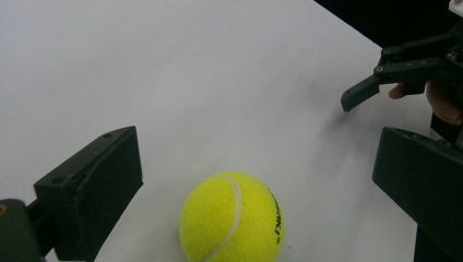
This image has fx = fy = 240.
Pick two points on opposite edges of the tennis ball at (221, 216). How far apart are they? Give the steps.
True size ≈ 5.9 cm
Edge pixels: (181, 216), (282, 216)
Size in pixels = 282 - 181 = 101 px
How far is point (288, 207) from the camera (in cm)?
20.8
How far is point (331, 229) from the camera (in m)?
0.21
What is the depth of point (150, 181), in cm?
18.3
